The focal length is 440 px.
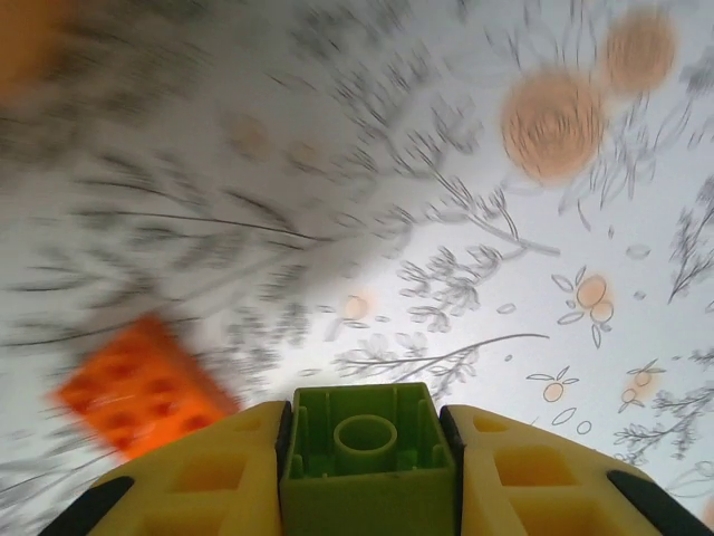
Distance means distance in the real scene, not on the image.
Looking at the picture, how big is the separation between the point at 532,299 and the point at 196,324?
12.2 cm

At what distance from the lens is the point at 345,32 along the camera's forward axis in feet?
0.457

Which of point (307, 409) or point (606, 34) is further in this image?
point (606, 34)

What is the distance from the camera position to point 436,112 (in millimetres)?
148

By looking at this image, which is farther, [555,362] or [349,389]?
[555,362]

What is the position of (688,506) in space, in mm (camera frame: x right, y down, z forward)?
(147, 106, 193)

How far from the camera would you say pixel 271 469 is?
0.213ft

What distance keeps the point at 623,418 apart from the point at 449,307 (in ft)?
0.305

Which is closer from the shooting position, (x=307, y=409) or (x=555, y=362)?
(x=307, y=409)

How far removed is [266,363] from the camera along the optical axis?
153 mm

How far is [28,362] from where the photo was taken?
14.1 cm

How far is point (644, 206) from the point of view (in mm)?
165

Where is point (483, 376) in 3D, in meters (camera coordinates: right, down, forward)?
(0.047, 0.042, 0.167)

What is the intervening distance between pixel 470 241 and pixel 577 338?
0.061m

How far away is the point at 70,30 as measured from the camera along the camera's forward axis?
12.8 centimetres

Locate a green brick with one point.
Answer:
(363,447)

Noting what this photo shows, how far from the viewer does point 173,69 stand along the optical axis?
13.4 centimetres

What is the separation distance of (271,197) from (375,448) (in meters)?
0.089
